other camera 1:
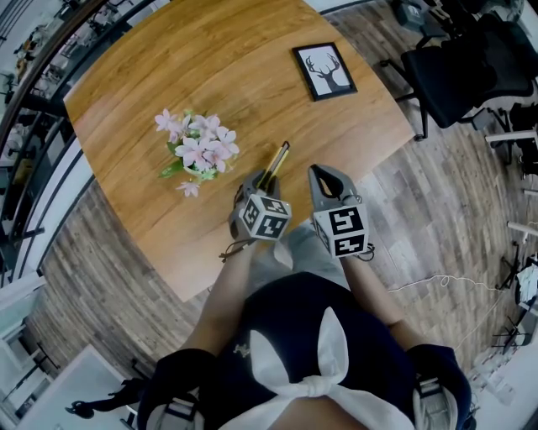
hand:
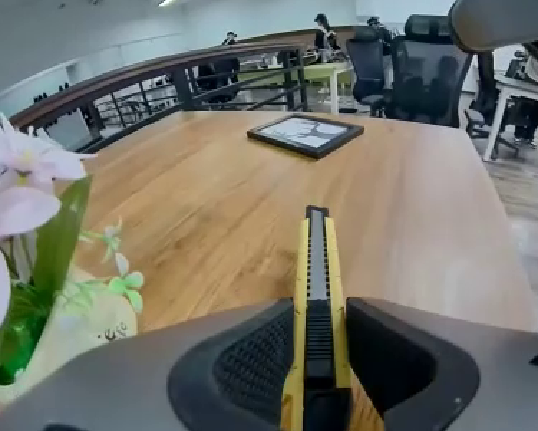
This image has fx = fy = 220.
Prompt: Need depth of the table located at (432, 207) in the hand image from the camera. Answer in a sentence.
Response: The estimated depth of the table located at (432, 207) in the hand image from the camera is 209 mm.

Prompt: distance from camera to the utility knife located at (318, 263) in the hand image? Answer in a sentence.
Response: Along the camera's viewing axis, the utility knife located at (318, 263) in the hand image is 121 mm out.

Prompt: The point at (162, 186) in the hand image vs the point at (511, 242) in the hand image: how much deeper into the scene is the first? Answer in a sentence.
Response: Seen from the camera, the point at (162, 186) in the hand image lies further off than the point at (511, 242) in the hand image by about 222 mm.

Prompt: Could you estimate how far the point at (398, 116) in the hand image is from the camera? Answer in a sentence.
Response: The depth at the point at (398, 116) in the hand image is 1203 mm.

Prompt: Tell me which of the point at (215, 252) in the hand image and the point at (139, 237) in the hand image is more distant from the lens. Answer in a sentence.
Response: As for the point at (215, 252) in the hand image and the point at (139, 237) in the hand image, the farther away is the point at (139, 237) in the hand image.

